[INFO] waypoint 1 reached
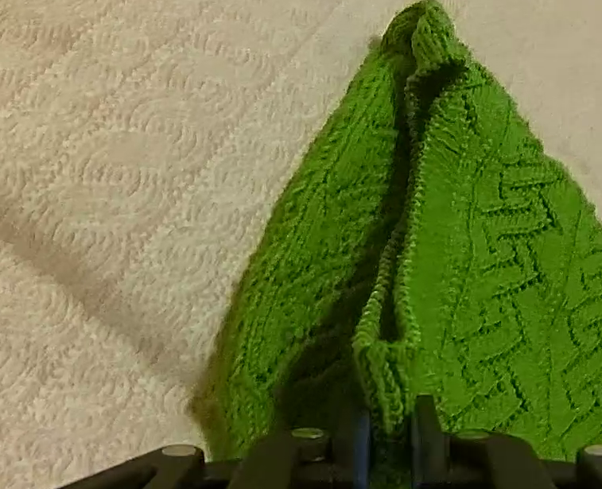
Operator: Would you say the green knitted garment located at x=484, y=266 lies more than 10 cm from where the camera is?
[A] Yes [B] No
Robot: [A] Yes
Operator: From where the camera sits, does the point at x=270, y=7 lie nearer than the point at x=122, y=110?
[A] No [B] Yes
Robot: [A] No
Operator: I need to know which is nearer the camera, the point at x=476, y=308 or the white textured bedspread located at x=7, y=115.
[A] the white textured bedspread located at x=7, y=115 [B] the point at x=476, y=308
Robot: [A] the white textured bedspread located at x=7, y=115
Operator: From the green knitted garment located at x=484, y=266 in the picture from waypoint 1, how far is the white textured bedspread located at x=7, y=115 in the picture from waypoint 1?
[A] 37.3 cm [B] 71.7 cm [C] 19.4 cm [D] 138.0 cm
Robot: [C] 19.4 cm
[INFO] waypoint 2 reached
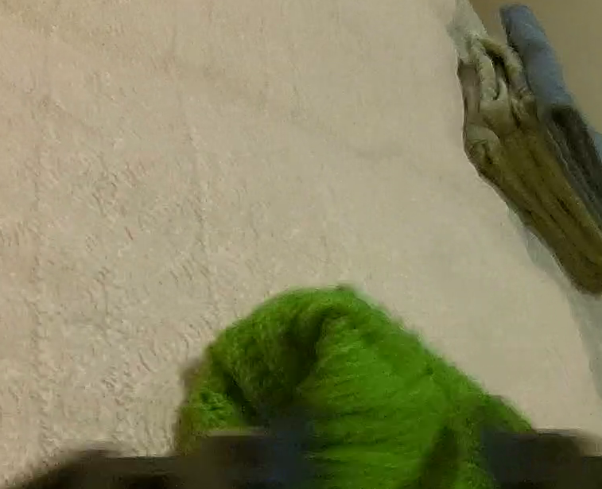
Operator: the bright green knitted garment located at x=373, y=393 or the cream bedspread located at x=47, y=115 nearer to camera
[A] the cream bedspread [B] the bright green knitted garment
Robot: [B] the bright green knitted garment
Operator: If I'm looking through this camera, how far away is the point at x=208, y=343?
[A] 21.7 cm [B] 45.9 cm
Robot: [A] 21.7 cm
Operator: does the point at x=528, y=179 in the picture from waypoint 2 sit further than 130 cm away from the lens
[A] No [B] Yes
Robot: [A] No
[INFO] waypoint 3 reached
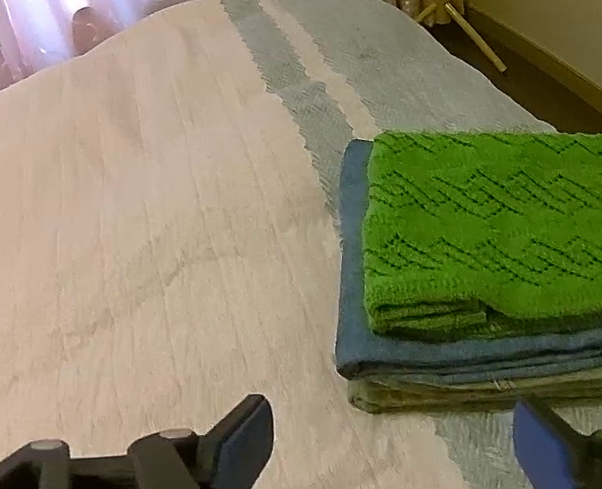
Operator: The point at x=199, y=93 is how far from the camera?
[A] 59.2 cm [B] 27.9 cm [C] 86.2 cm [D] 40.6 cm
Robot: [C] 86.2 cm
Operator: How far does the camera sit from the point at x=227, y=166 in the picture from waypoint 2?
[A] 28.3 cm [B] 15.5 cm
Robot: [A] 28.3 cm
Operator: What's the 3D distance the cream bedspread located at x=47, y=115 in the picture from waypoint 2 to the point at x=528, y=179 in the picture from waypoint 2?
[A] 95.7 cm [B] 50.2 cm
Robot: [B] 50.2 cm
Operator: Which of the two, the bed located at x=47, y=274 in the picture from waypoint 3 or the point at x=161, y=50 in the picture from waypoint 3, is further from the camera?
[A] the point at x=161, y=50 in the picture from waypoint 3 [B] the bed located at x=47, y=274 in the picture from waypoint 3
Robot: [A] the point at x=161, y=50 in the picture from waypoint 3
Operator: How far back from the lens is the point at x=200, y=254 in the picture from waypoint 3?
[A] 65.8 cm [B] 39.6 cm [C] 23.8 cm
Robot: [A] 65.8 cm
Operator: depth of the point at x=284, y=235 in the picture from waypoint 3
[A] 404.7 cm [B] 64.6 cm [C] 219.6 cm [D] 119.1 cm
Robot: [B] 64.6 cm
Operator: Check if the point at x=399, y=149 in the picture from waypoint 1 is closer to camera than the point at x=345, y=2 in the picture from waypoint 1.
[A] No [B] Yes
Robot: [B] Yes
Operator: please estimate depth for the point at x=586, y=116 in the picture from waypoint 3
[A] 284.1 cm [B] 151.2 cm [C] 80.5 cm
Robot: [B] 151.2 cm
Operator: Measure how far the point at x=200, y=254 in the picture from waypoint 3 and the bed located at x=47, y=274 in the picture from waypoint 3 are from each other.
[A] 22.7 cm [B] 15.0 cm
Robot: [A] 22.7 cm
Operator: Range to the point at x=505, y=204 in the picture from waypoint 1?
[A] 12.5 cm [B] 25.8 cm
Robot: [B] 25.8 cm
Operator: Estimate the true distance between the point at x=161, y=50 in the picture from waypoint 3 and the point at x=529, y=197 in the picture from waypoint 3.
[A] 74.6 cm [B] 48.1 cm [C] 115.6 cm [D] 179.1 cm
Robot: [A] 74.6 cm
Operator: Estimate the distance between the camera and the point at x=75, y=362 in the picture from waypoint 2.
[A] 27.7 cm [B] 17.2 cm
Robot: [B] 17.2 cm
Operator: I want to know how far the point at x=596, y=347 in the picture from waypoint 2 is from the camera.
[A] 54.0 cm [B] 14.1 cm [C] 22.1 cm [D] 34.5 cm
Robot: [A] 54.0 cm
